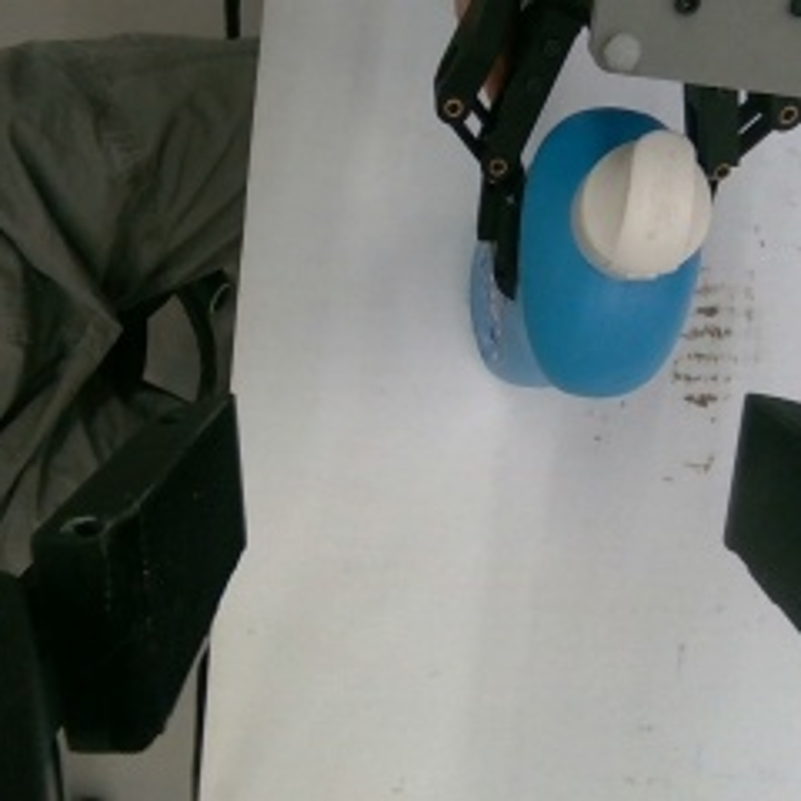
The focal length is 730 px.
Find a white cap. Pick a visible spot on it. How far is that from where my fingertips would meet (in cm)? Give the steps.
Where the fingertips would meet: at (476, 442), depth ≈ 11.2 cm
White cap: at (642, 191), depth ≈ 17.4 cm
Ahead = object depth − fingertip depth = 17.4 − 11.2 = 6.2 cm
Right of the fingertips ≈ 4.5 cm
Down from the fingertips ≈ -5.7 cm
Straight-line distance = √(ahead² + right² + down²) = √(6.2² + 4.5² + (-5.7)²) = 9.5 cm
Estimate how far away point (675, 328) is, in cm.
21.3
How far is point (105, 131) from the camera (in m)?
0.46
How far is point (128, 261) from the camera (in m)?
0.52
